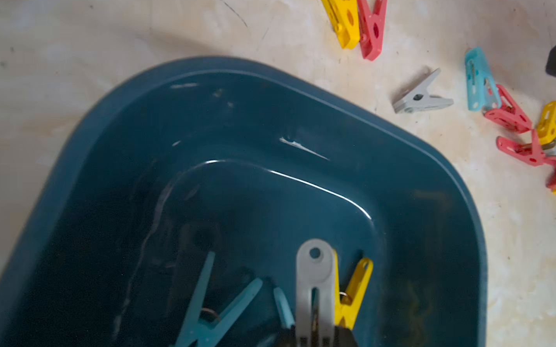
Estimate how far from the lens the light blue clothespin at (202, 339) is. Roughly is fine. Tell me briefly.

Estimated at 12 cm.

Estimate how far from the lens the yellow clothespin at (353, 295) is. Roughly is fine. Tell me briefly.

Estimated at 14 cm.

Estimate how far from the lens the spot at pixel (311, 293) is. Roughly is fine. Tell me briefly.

Estimated at 8 cm.

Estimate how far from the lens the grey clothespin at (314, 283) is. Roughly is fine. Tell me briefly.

Estimated at 8 cm.

